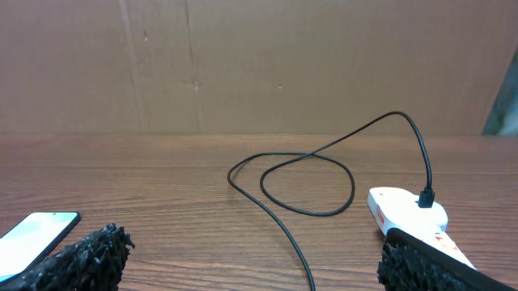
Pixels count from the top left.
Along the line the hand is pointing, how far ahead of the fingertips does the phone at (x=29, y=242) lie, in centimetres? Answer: about 17.2 centimetres
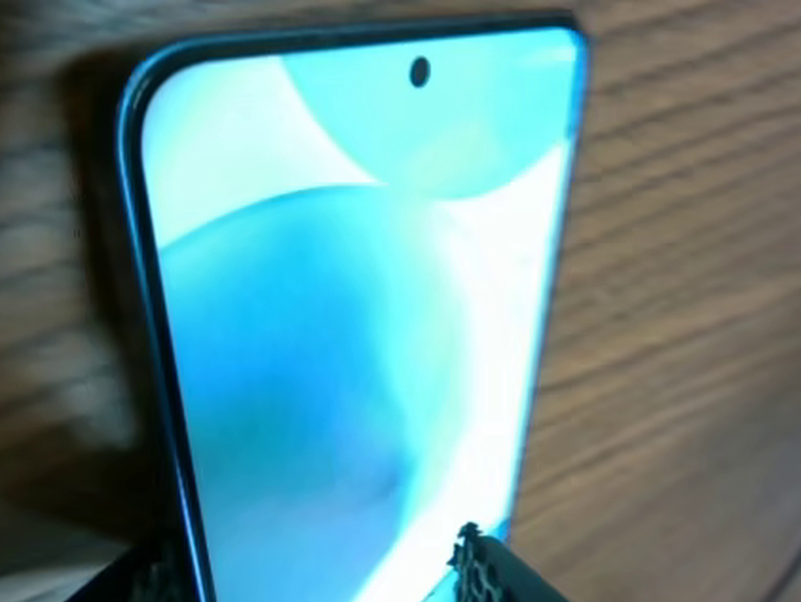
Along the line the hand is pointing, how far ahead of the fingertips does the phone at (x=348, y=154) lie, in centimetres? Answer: about 0.8 centimetres
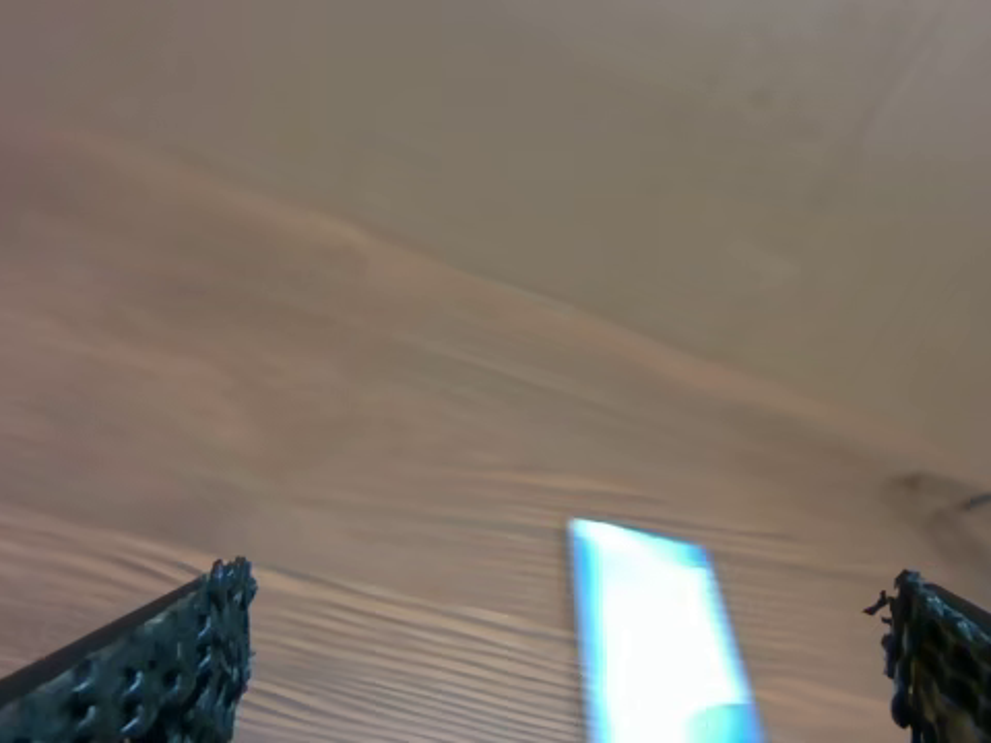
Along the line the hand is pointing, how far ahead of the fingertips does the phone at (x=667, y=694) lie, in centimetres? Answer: about 13.8 centimetres
